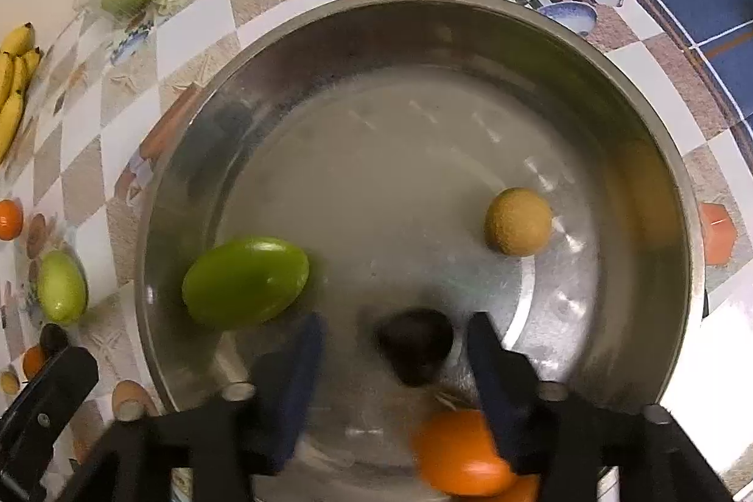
Q1. If a hook dragged the tan round fruit @ (518, 222) horizontally until it reached the nearer side edge of the picture, would it move left or right?
A1. Right.

Q2. In a coordinate system for this image where y increases upward, would the orange @ (463, 453) get a lower y value than the green mango?
A2. Yes.

Q3. A person stands across from the camera looking straight at it. To that person, is the green mango on the left or right side of the tan round fruit @ (518, 222)?
A3. Right.

Q4. Looking from the camera, on which side of the dark fruit @ (417, 347) would you fail to find the green mango, right or left?
A4. Right.

